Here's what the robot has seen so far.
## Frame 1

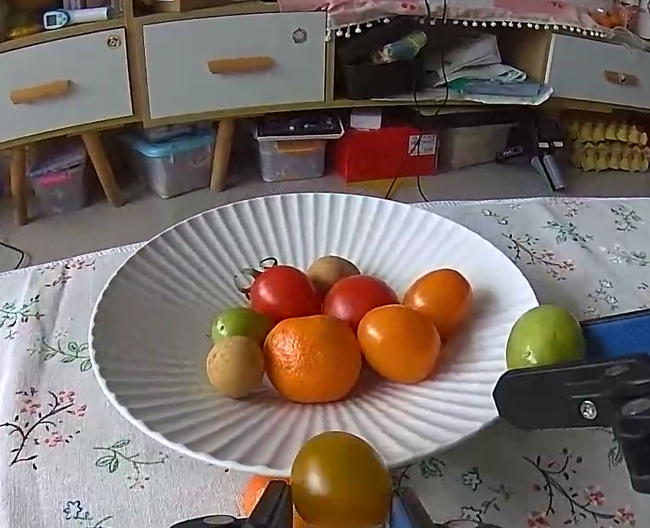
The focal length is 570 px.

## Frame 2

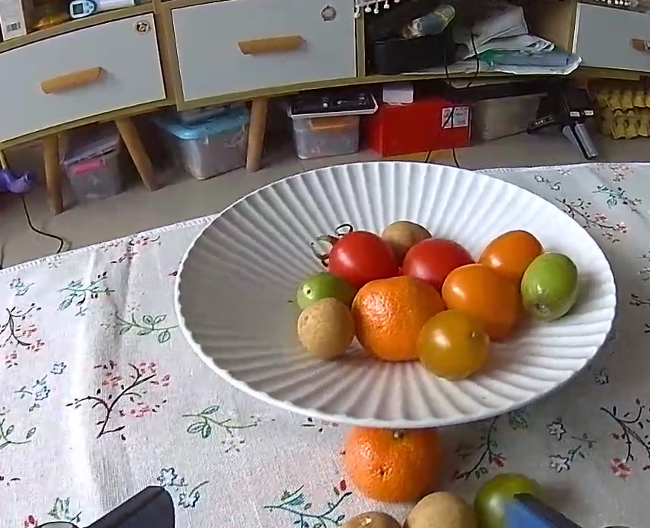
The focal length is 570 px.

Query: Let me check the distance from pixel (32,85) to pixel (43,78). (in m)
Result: About 0.025 meters
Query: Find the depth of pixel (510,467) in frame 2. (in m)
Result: About 0.215 meters
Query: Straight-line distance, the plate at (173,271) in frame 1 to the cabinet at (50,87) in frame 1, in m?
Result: About 0.880 meters
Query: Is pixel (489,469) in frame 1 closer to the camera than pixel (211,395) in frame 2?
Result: Yes
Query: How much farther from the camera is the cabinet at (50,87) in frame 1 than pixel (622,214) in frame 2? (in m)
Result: 0.579 meters
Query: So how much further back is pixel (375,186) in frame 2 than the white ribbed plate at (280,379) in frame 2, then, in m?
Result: About 0.130 meters
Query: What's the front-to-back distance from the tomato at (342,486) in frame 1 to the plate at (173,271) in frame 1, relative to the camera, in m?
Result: About 0.158 meters
